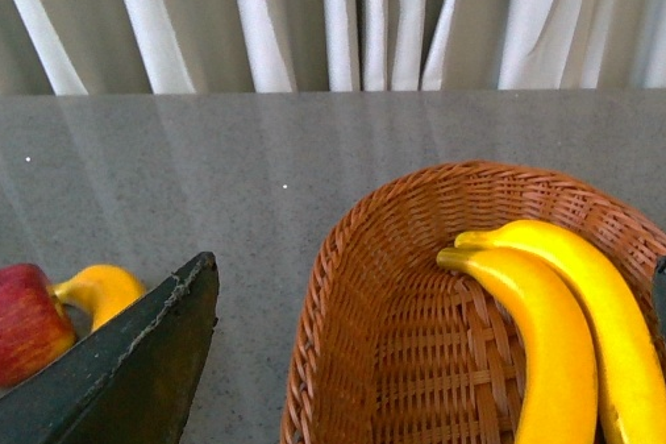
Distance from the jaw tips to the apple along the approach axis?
Approximately 13.8 cm
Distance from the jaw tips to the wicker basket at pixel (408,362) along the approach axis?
Approximately 14.3 cm
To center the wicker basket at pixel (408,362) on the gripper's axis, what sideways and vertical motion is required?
Right 0.2 cm / down 21.1 cm
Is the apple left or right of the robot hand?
Left
